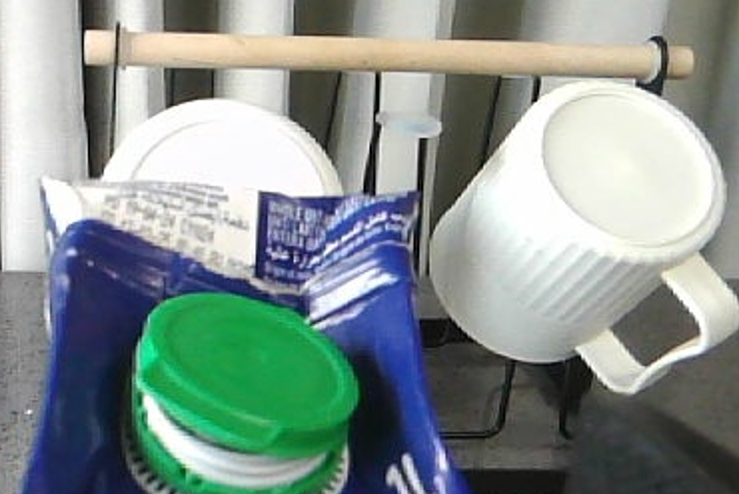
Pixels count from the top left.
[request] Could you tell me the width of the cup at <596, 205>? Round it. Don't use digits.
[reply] Ten centimetres
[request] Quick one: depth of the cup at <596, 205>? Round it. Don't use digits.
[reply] Thirty-four centimetres
